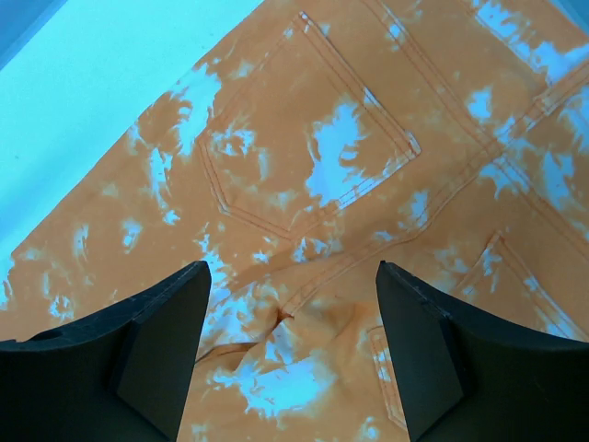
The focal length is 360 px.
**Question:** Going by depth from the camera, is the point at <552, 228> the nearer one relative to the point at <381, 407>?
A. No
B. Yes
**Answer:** B. Yes

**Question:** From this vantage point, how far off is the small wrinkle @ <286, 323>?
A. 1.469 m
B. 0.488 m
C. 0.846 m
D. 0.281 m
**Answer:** D. 0.281 m

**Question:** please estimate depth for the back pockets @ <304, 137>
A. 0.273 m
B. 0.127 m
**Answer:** A. 0.273 m

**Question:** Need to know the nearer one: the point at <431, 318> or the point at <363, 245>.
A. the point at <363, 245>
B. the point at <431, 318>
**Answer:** B. the point at <431, 318>

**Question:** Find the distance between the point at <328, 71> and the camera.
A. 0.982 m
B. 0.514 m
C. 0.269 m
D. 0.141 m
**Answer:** C. 0.269 m

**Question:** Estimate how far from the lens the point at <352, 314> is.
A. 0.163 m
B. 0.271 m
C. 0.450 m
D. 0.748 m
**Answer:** B. 0.271 m

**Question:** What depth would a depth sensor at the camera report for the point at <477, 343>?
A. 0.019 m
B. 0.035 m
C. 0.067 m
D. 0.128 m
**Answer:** C. 0.067 m

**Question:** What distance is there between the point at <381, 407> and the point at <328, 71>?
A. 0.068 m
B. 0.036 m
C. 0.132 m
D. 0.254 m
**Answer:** D. 0.254 m

